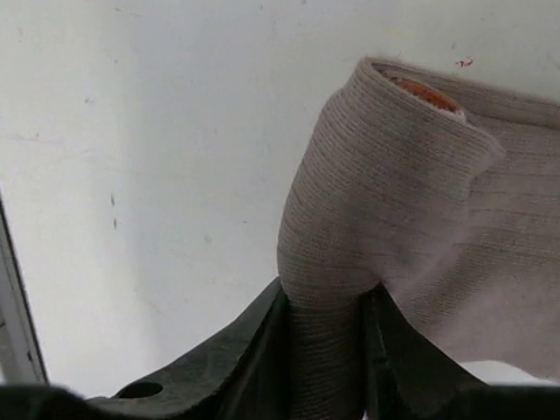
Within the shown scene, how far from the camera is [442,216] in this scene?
129mm

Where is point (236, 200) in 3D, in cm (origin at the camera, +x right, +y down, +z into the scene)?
(-1.2, -0.3, 15.2)

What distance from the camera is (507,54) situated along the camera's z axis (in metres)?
0.120

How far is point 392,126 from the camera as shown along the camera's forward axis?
4.80 inches

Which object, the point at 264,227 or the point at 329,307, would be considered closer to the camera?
the point at 329,307

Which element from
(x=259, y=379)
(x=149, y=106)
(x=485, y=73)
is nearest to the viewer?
(x=259, y=379)

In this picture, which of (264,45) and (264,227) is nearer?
(264,45)

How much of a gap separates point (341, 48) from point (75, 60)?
0.217ft

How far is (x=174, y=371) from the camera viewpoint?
8.6 centimetres

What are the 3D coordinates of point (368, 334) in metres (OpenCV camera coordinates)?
(0.017, 0.024, 0.104)

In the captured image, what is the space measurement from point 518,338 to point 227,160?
9.9cm

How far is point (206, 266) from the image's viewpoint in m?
0.166

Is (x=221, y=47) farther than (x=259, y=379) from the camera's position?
Yes

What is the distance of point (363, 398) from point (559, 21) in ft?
0.338

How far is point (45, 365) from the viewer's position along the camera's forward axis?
0.201 m

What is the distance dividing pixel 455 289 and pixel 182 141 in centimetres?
8.4

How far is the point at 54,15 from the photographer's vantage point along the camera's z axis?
13.6 cm

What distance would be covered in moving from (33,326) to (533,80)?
0.174 metres

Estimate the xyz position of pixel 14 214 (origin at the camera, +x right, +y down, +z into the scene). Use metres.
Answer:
(-0.078, 0.001, 0.169)

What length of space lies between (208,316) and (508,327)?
0.304ft

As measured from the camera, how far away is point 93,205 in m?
0.162

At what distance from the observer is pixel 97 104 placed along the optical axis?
14.6cm

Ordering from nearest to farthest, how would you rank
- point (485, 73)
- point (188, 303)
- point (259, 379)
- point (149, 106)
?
point (259, 379), point (485, 73), point (149, 106), point (188, 303)
